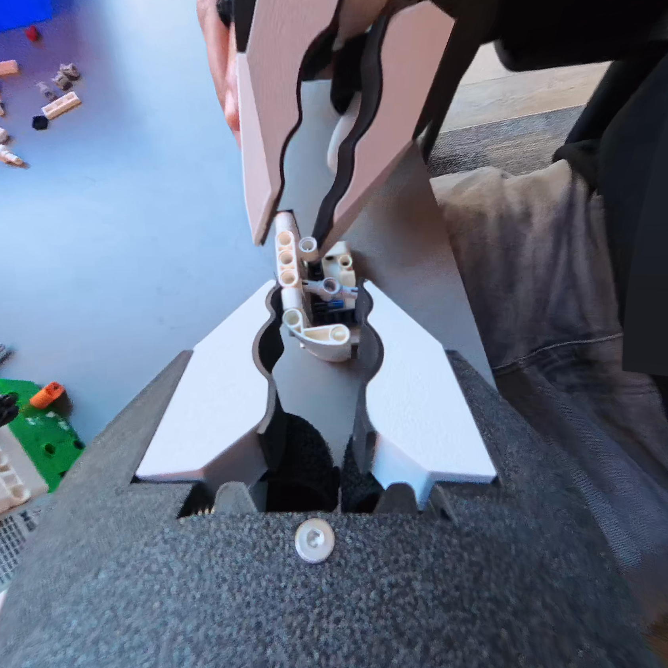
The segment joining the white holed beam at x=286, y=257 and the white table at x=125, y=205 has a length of 136 mm.
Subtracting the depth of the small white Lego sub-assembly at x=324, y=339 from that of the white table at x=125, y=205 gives 73 mm.
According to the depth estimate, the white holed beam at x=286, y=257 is 123 mm from the camera.
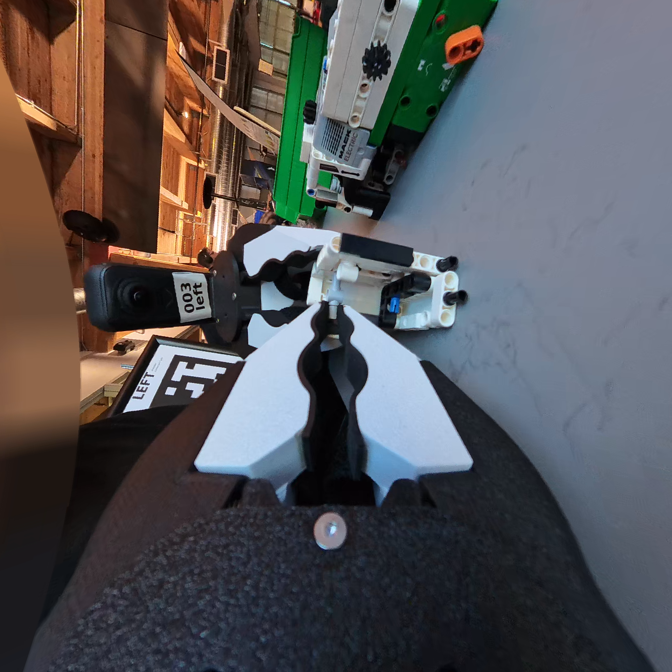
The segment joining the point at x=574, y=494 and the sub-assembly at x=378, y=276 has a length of 107 mm.
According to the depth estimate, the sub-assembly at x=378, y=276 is 142 mm from the camera.
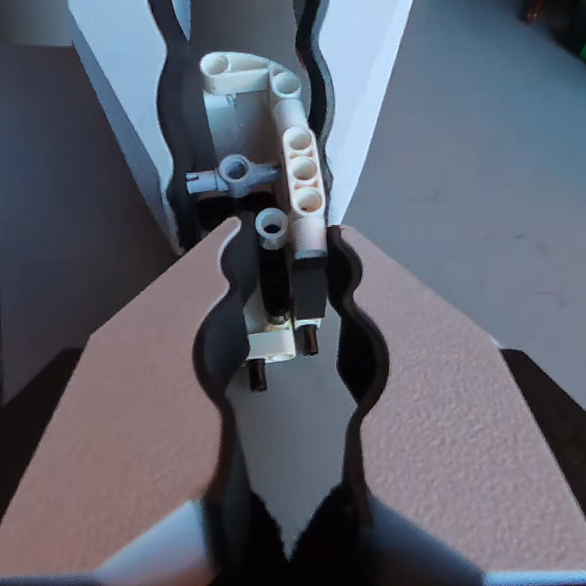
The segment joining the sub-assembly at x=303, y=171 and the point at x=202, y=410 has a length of 71 mm.
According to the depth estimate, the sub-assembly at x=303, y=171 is 137 mm from the camera.
